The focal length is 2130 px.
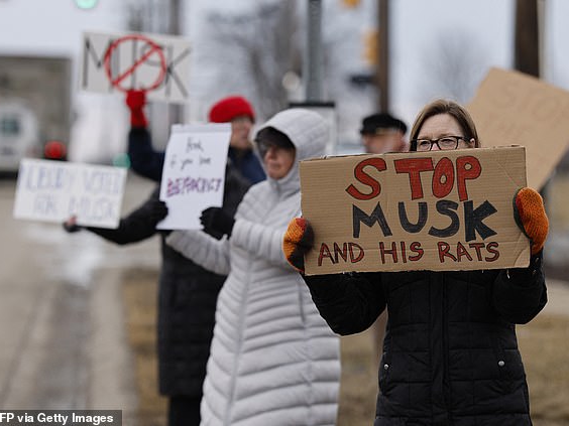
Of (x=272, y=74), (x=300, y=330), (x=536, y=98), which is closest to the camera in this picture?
(x=300, y=330)

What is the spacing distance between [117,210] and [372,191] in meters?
4.15

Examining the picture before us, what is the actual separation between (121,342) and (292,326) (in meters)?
11.5

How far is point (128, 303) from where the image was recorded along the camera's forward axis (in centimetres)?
2451

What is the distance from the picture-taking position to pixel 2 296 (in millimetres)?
25966

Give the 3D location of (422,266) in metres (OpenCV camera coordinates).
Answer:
(0.41, 0.16, 6.40)

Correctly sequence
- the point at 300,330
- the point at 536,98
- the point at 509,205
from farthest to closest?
the point at 536,98, the point at 300,330, the point at 509,205

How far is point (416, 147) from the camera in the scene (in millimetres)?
6799

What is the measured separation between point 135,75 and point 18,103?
5290cm

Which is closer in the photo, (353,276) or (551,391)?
(353,276)

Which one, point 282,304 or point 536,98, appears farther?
point 536,98

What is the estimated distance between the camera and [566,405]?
1465 centimetres

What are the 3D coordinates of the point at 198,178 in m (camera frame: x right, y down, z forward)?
(-0.39, -0.15, 9.56)

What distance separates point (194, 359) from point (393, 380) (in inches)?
165

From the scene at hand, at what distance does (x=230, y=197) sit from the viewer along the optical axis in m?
10.3

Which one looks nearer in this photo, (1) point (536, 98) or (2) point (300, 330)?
(2) point (300, 330)

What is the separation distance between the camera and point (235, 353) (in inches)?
342

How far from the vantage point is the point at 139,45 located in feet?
42.5

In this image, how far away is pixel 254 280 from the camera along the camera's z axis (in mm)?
8758

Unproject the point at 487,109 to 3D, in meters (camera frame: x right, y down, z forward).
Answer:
(1.00, -0.51, 10.43)

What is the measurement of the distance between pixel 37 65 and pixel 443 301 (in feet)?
198

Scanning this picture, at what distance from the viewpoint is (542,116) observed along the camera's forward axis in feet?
33.3

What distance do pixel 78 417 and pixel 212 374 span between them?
5625 mm
